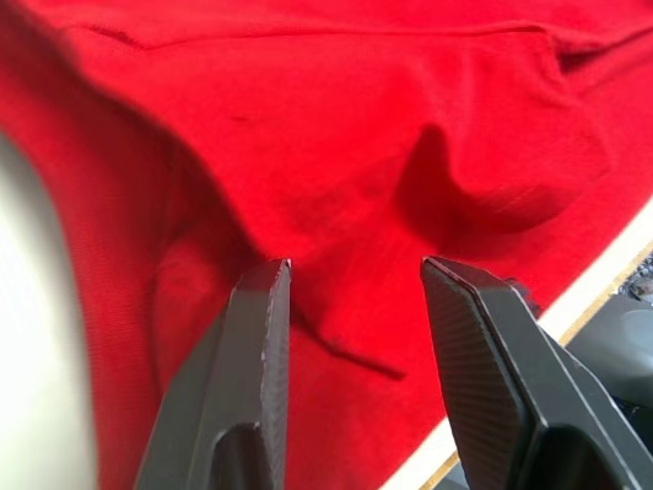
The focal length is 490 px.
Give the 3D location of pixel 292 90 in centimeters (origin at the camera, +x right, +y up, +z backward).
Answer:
(-0.8, 3.4, -10.5)

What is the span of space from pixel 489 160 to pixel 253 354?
0.290 feet

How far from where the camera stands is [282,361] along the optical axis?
0.264 feet

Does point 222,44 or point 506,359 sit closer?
point 506,359

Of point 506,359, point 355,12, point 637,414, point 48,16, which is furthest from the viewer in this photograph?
point 637,414

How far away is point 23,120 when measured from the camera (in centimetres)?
10.0

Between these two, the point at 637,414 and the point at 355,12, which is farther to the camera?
the point at 637,414

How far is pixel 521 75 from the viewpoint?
144 mm

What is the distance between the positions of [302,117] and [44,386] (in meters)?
0.079

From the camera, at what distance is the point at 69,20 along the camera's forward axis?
0.309 ft

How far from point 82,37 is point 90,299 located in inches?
2.08

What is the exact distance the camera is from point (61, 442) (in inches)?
3.82

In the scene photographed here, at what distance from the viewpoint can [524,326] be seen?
0.069m

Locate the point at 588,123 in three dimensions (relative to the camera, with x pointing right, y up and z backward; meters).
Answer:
(0.078, 0.036, -0.146)

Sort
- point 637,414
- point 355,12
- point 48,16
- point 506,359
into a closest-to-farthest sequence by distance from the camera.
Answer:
point 506,359 < point 48,16 < point 355,12 < point 637,414

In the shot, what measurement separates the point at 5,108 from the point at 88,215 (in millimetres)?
30

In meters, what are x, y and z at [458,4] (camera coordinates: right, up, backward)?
(0.041, 0.075, -0.151)

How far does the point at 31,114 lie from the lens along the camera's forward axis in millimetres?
99

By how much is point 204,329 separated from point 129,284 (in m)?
0.020

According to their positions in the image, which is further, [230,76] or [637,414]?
[637,414]

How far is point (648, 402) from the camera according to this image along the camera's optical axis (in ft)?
1.251

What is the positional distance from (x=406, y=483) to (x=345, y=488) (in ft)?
0.048

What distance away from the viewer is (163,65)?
95 mm
